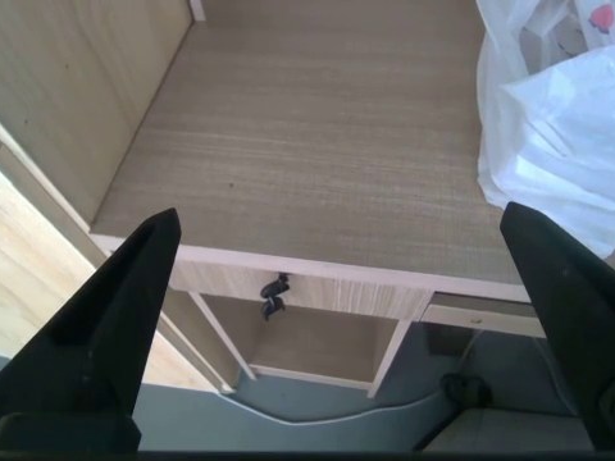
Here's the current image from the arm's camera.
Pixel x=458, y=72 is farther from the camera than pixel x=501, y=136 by 139mm.
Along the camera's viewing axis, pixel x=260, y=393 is 968mm out.
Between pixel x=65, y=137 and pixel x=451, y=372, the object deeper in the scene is pixel x=451, y=372.
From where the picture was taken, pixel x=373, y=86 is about 469mm away.
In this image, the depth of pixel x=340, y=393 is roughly 964mm.
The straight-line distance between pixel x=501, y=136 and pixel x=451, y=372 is 784mm.
